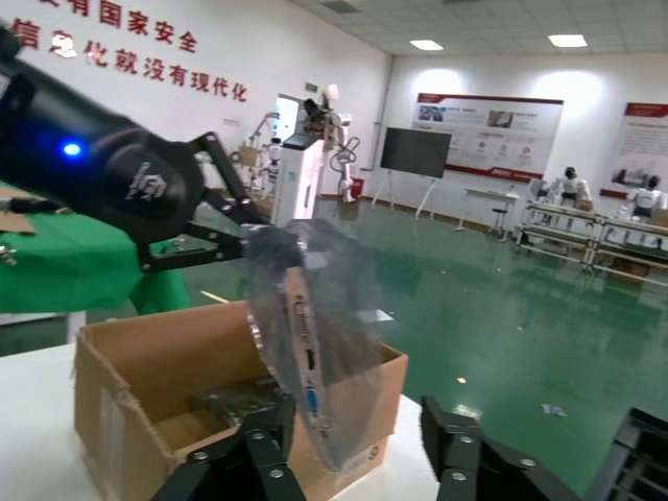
The slim dark graphics card at (x=302, y=365) is how far from the camera? Answer: Around 0.19 m
Guess how far point (x=619, y=378) is from the lens. Answer: Around 2.61 m
distance from point (x=453, y=292) to the slim dark graphics card at (x=302, y=365)? Answer: Around 3.70 m
